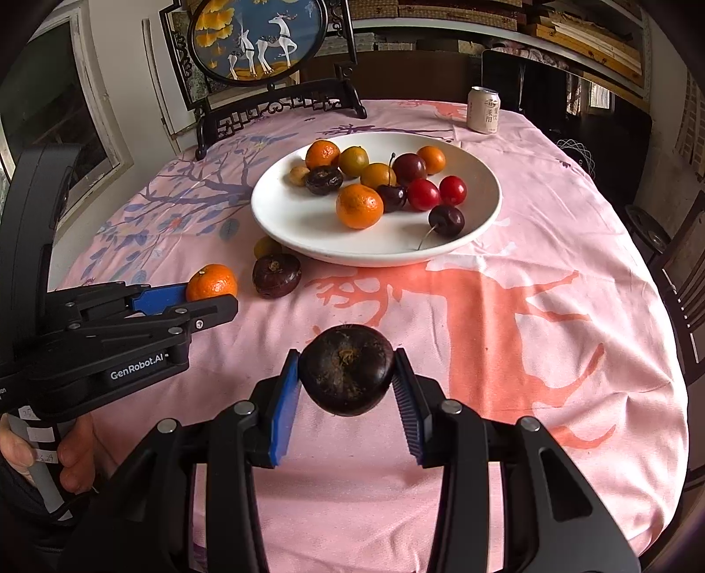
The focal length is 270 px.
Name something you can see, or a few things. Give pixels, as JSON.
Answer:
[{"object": "dark water chestnut", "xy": [347, 370]}]

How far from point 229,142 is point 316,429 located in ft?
1.987

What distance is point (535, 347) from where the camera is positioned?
153mm

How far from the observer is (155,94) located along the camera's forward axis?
88.1cm

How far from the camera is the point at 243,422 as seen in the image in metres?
0.069

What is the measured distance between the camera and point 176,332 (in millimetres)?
100

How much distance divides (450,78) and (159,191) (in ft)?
3.739

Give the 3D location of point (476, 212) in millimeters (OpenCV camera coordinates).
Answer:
(118, -70, 224)

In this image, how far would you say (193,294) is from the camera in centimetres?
16.2

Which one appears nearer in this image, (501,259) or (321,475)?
(321,475)

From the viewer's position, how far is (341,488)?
0.116 m

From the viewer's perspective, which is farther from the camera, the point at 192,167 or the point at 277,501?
the point at 192,167

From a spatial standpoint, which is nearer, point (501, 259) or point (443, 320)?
point (443, 320)

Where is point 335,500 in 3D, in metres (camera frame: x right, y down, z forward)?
(-0.007, 0.111, 0.109)

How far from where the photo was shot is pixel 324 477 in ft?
0.401

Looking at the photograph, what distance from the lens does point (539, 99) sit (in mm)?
1581

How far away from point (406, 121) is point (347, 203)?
0.370 m

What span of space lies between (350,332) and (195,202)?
0.354m
